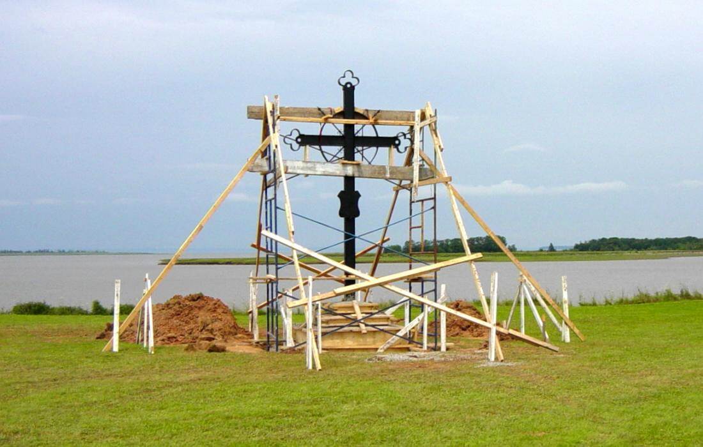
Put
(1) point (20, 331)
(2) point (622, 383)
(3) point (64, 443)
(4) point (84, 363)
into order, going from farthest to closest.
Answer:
(1) point (20, 331), (4) point (84, 363), (2) point (622, 383), (3) point (64, 443)

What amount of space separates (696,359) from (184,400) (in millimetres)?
8505

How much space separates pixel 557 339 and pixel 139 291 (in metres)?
47.9

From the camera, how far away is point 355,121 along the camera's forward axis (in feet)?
61.4

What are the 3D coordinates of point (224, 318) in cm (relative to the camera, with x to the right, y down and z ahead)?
(-299, 224, 2100)

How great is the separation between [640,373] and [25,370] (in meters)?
9.64

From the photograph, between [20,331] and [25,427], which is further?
[20,331]

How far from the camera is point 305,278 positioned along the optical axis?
70.6 feet

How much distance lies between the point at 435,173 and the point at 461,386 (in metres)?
6.94

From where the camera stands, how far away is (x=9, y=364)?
1513cm

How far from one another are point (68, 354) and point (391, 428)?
29.8ft

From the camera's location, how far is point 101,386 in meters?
12.7

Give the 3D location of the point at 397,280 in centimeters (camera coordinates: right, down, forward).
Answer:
(85, 104, 1633)

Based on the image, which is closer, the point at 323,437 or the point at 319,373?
the point at 323,437

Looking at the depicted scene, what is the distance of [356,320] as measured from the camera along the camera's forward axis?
17.5 meters

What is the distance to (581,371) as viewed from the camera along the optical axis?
1353 centimetres

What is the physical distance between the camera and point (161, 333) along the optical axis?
2002 centimetres

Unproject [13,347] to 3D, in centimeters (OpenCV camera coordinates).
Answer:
(-680, 250, 1789)

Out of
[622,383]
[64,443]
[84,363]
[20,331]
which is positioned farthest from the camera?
[20,331]

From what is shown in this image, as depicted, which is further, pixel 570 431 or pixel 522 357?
pixel 522 357

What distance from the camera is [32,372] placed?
1421 centimetres

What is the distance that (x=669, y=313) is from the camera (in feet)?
83.8

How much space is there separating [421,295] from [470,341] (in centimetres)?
423
